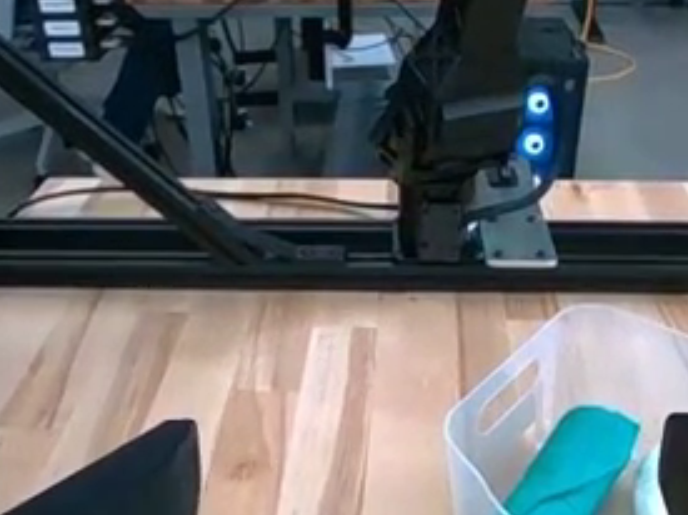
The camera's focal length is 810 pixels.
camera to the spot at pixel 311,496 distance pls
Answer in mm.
416 mm or so.
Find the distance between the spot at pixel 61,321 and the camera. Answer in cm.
Around 57 cm.
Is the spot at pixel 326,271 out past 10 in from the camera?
Yep
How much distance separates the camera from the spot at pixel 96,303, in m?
About 0.58 m from the camera.
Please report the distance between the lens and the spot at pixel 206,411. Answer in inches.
The depth is 19 in.
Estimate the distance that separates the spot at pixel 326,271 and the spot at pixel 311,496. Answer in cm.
Somewhere around 20 cm.
